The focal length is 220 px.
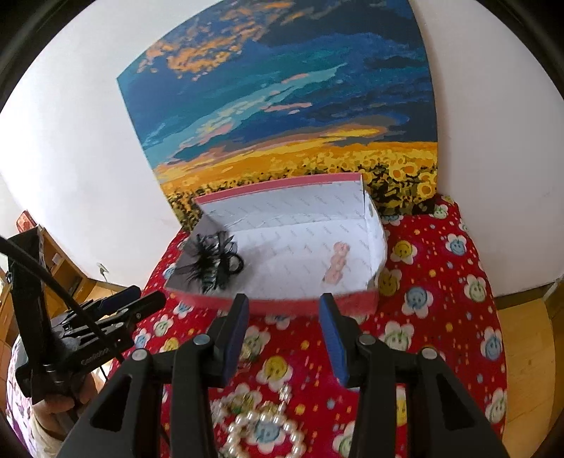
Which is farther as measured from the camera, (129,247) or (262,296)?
(129,247)

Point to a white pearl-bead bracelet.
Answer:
(261, 427)

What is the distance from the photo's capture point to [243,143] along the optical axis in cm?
28.8

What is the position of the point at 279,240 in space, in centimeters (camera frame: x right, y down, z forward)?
(-0.5, -0.6, 33.6)

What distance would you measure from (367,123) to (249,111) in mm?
158

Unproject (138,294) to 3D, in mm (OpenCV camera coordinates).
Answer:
(-167, 58, 205)

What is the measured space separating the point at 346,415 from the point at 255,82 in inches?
15.41

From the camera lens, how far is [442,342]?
0.160 metres

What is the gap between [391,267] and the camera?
0.244 m

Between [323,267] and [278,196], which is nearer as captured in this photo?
[323,267]

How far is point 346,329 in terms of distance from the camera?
83 millimetres

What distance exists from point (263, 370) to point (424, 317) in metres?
0.183

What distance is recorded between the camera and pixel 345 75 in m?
0.194

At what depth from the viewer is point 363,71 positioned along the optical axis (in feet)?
0.605

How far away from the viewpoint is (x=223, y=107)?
0.839 feet

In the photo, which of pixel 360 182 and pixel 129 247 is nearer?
pixel 360 182

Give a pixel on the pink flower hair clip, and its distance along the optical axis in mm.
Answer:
(338,262), 272 mm

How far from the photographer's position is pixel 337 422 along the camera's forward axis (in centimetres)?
14.6

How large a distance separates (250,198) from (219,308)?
17.2cm
